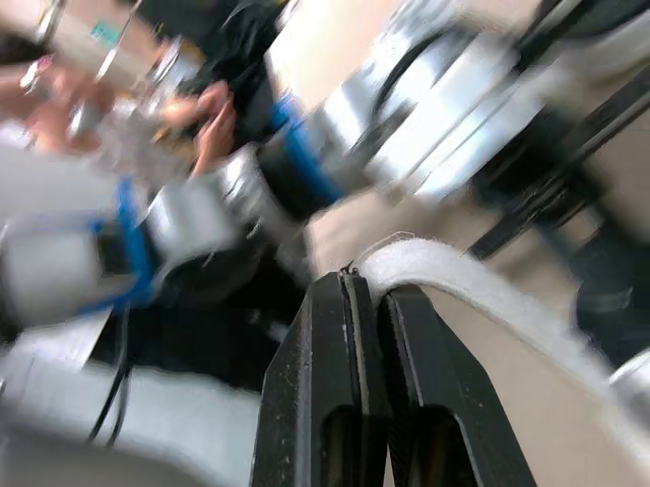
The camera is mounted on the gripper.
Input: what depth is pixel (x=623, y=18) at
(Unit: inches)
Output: 7.4in.
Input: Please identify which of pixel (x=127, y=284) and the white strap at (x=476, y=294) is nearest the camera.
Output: The white strap at (x=476, y=294).
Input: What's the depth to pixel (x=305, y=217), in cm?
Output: 26.4cm.
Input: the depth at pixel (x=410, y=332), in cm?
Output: 6.9cm.
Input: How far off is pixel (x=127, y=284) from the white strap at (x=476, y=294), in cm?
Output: 21.0cm.
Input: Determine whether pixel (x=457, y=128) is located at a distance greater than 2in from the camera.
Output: Yes.
